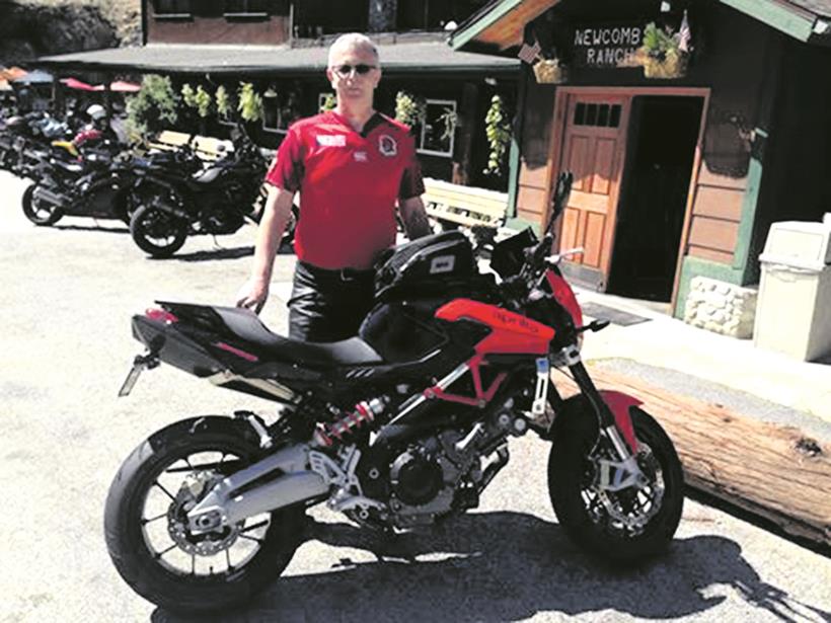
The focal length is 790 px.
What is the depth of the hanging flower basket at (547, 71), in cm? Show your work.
Opposite edges: (533, 71), (565, 71)
Real span ≈ 35.1 cm
Span in pixels = 565 - 533 = 32 px
Distance from the camera = focal length · real span / span in pixels = 790 · 35.1 / 32 = 866.5 cm
